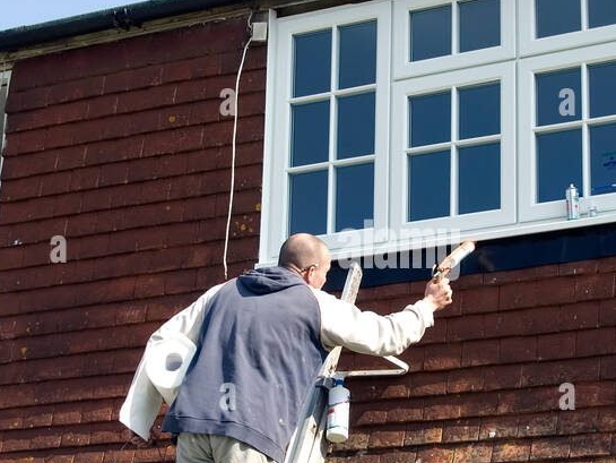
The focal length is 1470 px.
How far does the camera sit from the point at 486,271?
746 cm

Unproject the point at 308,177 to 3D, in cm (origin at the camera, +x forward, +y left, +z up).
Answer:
(821, 0, 30)

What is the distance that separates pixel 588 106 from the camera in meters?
7.49

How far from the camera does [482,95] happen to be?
25.8 ft

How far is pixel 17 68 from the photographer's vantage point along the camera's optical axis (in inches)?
373

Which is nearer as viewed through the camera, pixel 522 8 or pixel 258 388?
pixel 258 388

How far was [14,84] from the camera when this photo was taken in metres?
9.45

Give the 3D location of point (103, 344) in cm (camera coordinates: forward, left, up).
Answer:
(843, 116, -64)

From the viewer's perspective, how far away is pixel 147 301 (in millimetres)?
8398

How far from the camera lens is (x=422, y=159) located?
788cm

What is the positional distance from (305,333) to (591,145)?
2.28m

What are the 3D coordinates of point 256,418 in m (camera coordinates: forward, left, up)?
(5.53, 0.20, -0.70)

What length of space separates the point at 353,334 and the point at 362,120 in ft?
7.92

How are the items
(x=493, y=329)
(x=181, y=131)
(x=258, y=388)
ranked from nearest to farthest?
1. (x=258, y=388)
2. (x=493, y=329)
3. (x=181, y=131)

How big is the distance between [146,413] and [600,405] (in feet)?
7.04

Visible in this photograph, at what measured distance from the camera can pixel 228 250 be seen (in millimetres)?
8227

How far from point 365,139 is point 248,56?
1.01 metres

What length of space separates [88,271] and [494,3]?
2.80 metres

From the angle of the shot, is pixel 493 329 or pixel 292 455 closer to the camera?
pixel 292 455

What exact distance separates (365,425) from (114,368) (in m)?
1.61

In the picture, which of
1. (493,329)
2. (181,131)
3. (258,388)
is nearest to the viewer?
(258,388)

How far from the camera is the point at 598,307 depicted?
7.11m
